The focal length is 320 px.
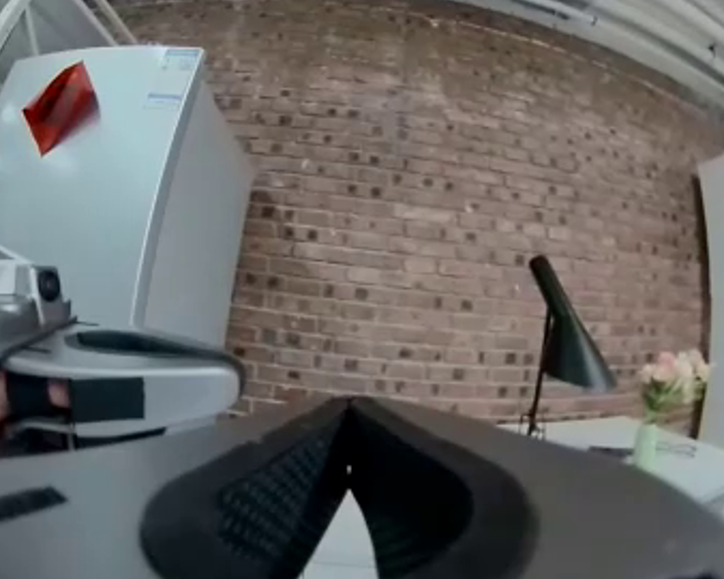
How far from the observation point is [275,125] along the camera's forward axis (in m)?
1.066

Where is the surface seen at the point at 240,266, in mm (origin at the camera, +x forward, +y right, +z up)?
(1046, -405, 68)

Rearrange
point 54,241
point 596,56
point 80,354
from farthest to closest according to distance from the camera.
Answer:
point 596,56
point 54,241
point 80,354

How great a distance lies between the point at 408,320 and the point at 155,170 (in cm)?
86.0

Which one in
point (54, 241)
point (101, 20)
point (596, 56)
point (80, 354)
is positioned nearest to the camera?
point (80, 354)

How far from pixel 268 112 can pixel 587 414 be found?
1710 millimetres

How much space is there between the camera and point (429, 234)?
1.101 meters

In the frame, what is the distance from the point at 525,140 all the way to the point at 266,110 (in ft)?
3.435

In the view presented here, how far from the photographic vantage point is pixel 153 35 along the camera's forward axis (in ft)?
3.434

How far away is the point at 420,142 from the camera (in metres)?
1.108

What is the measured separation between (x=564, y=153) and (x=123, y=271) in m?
1.531

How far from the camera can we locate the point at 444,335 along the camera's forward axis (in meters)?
1.098

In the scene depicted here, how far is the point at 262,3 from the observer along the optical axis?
1.083 meters

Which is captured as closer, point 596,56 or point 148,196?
point 148,196

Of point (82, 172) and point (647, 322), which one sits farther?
point (647, 322)

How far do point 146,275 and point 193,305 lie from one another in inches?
9.53

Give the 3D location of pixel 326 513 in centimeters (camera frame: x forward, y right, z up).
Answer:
(10.4, -1.1, -7.7)

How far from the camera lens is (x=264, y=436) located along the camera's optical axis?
0.269 feet

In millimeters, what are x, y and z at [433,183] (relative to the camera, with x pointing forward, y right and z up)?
(1107, 262, 376)

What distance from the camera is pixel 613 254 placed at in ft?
3.849

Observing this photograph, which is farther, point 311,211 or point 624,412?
point 624,412

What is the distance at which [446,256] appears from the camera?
3.625 feet

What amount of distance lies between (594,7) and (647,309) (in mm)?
1509
